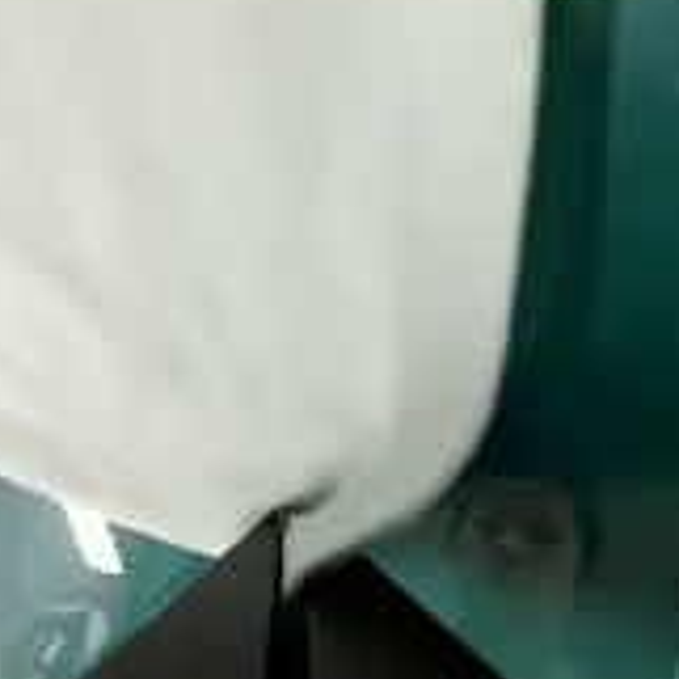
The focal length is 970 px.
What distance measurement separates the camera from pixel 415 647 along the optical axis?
11.4 centimetres

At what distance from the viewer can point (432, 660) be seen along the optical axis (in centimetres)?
11.1

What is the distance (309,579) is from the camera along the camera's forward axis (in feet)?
0.45

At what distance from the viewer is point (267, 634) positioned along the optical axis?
4.66 inches

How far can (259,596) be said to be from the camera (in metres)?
0.13

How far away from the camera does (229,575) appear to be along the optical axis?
0.14 meters

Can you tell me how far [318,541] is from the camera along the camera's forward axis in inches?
5.92

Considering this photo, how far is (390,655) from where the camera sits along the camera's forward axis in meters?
0.11
